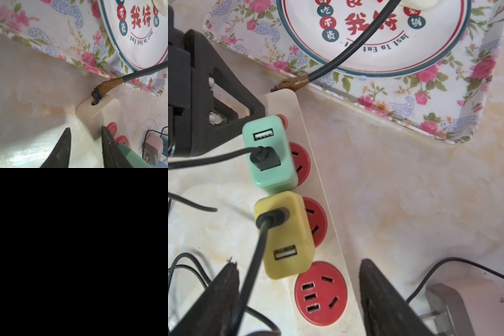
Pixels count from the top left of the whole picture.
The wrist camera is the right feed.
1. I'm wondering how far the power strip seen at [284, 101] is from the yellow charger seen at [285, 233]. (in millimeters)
I get 117 millimeters.
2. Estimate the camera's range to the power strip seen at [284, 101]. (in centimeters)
Approximately 18.7 centimeters.
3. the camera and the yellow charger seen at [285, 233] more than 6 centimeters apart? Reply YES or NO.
YES.
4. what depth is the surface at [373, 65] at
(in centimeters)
22.4 centimeters.
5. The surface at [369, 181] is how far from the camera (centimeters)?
21.2 centimeters from the camera.
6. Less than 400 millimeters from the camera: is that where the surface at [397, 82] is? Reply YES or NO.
YES.
